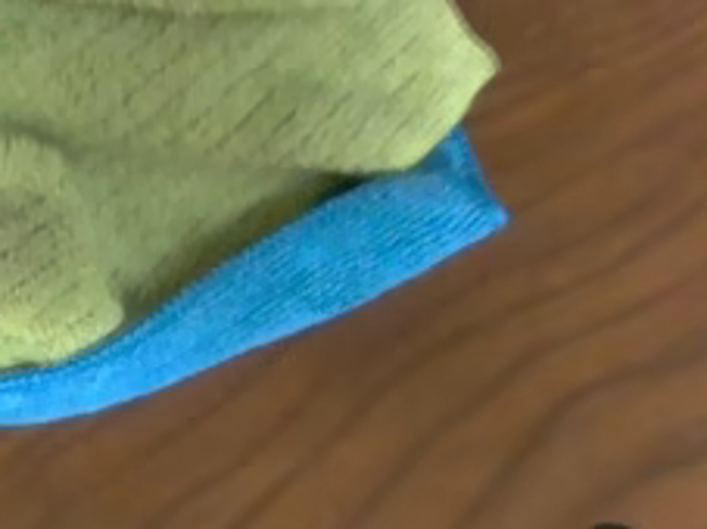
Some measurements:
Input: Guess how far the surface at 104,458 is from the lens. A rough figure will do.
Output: The surface at 104,458 sits about 25 cm away.
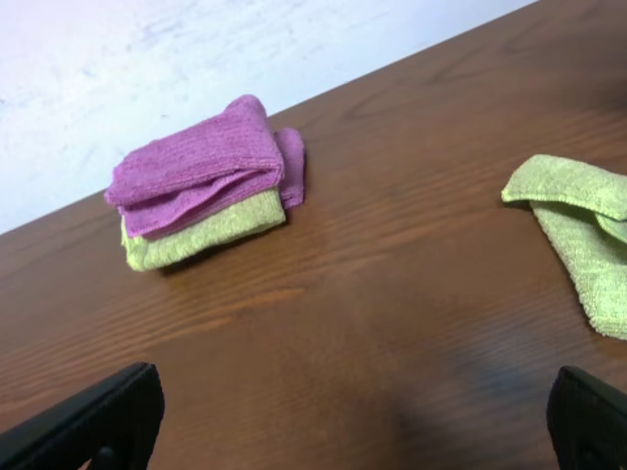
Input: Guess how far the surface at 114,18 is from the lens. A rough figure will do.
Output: The surface at 114,18 sits about 53 cm away.
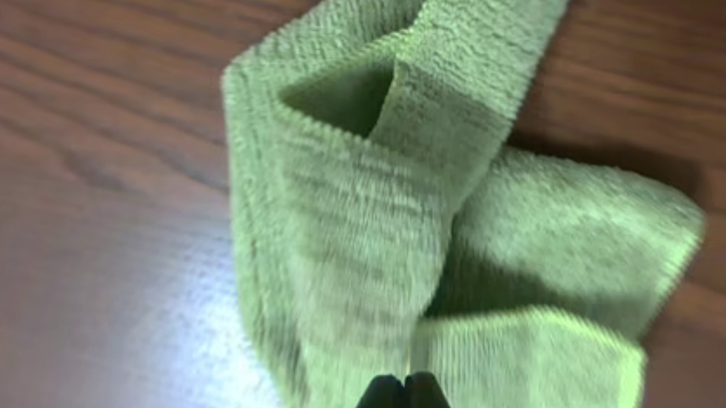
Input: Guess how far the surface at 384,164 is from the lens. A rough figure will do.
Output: The surface at 384,164 sits about 15 cm away.
